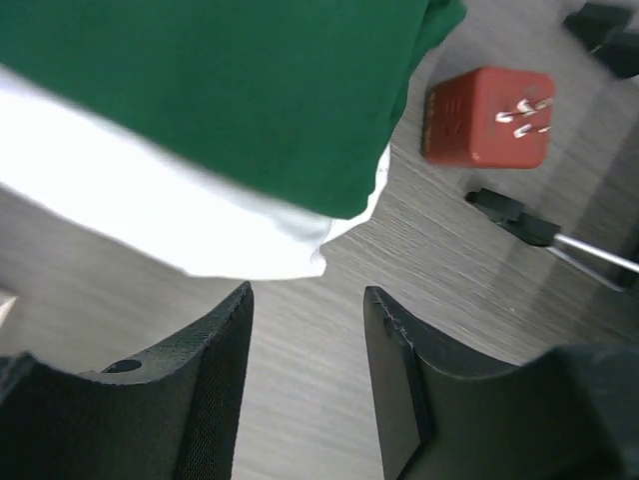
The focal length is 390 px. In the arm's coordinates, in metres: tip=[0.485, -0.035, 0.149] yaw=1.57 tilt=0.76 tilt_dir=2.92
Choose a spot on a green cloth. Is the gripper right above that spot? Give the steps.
Green cloth: at (278, 94)
Spot straight below the gripper: (282, 252)
Offset right in the picture ≈ -0.004 m
Offset up in the picture ≈ 0.087 m
Picture right, in the arm's axes = (cos(yaw), sin(yaw)) = (cos(1.57), sin(1.57)) = (0.001, 1.000)
Picture up, in the arm's axes = (-sin(yaw), cos(yaw)) = (-1.000, 0.001)
Move = offset right * picture right + offset up * picture up = -0.004 * (0.001, 1.000) + 0.087 * (-1.000, 0.001) = (-0.087, -0.004) m
New position = tip + move = (0.485, -0.035) + (-0.087, -0.004) = (0.398, -0.039) m
Distance to move = sqrt((-0.087)^2 + (-0.004)^2) = 0.087 m
Lined up (within 0.02 m)? 0.087 >= 0.02, so no
